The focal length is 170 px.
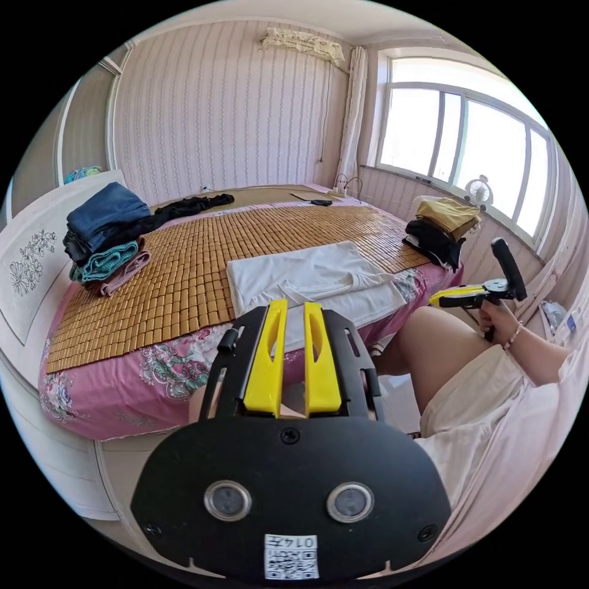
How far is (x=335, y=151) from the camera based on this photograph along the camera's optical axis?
1975mm

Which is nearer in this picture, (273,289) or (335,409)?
(335,409)

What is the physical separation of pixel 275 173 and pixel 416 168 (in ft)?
6.027

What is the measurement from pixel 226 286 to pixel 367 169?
259.4cm

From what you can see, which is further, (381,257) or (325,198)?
(325,198)

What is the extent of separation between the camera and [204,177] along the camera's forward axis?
1.628 meters

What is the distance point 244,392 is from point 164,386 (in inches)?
15.96

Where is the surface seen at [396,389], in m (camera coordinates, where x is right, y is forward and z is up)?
(0.615, 0.882, -0.547)

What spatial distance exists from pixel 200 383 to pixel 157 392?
11.9 centimetres

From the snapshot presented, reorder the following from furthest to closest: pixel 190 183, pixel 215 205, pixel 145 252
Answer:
pixel 190 183, pixel 215 205, pixel 145 252

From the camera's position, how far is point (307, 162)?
1987 millimetres

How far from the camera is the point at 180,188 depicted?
157.3 centimetres

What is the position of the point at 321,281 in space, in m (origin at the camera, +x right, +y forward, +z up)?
(0.082, 0.549, 0.061)

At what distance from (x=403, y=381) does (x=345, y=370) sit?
1.182 metres

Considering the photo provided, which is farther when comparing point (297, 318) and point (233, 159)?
point (233, 159)

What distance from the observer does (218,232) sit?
81.5 cm

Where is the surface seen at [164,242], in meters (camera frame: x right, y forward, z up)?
(-0.708, 0.739, 0.309)

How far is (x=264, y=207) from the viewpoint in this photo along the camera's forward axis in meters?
1.166

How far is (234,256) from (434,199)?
3.799 ft

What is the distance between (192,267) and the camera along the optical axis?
1.873 ft

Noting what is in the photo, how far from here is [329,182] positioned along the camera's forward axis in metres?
2.309

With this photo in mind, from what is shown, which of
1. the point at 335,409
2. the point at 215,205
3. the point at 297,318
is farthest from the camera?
the point at 215,205

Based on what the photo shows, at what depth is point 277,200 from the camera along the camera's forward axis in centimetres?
135.2
